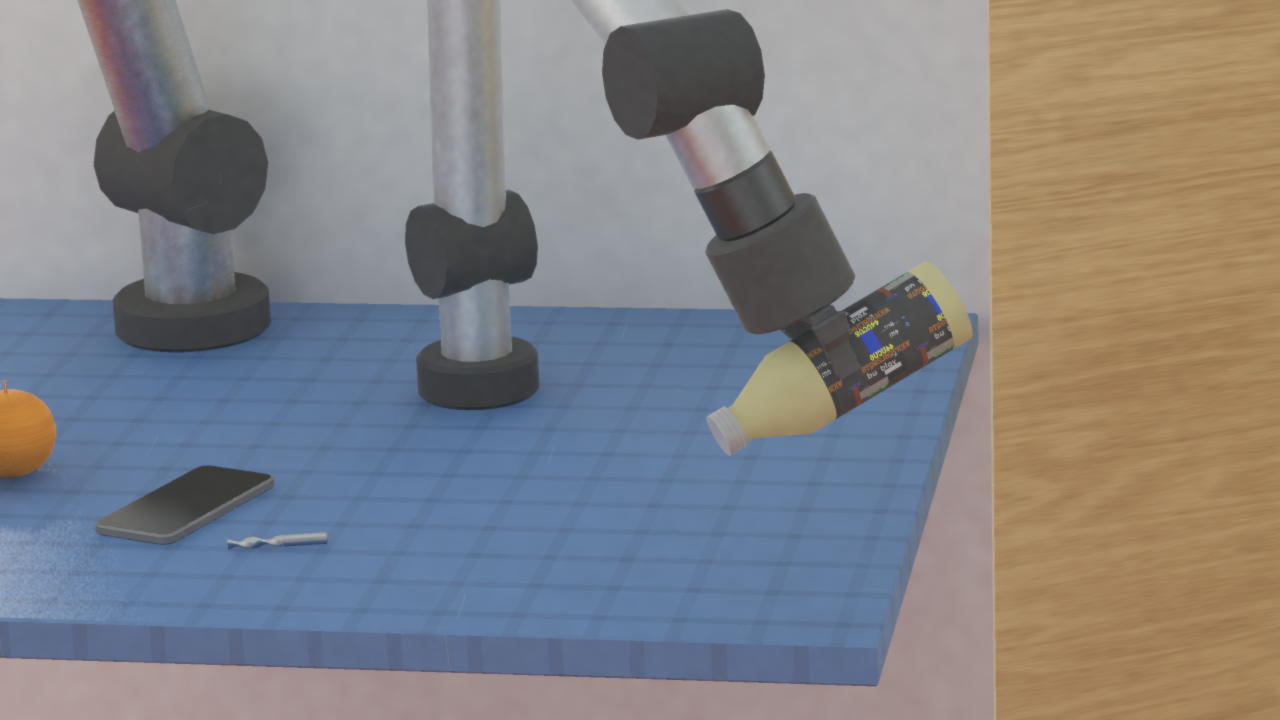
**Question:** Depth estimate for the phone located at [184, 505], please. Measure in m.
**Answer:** 2.77

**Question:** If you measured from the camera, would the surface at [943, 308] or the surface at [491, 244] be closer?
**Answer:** surface at [943, 308]

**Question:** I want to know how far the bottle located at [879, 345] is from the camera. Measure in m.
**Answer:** 2.50

